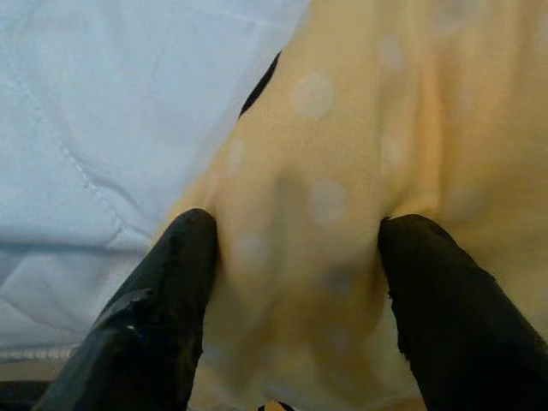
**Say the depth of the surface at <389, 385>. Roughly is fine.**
10 centimeters

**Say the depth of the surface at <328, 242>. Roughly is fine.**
9 centimeters

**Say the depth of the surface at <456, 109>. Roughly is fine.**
9 centimeters

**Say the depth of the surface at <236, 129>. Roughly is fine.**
9 centimeters

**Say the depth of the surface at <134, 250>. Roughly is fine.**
12 centimeters

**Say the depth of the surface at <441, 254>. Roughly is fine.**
8 centimeters

